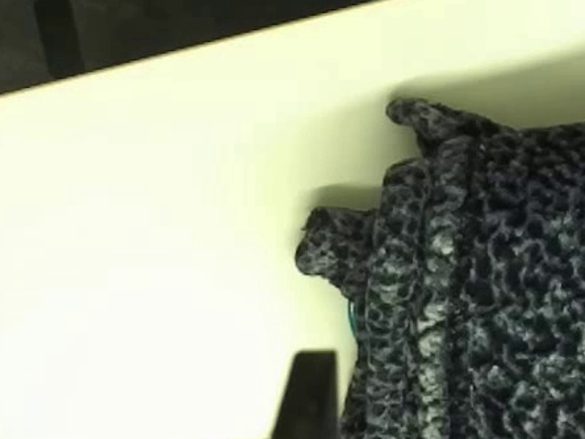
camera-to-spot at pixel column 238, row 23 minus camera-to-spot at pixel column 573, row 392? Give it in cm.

84.0 centimeters behind.

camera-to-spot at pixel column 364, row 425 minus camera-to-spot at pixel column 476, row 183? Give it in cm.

7.5 centimeters behind.

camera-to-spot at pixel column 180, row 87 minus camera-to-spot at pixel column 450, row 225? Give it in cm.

10.3 centimeters behind.

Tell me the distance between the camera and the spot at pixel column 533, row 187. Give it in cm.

The camera is 47.8 centimeters from the spot at pixel column 533, row 187.

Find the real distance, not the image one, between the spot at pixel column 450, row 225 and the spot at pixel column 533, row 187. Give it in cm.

Looks like 4.6 centimeters.

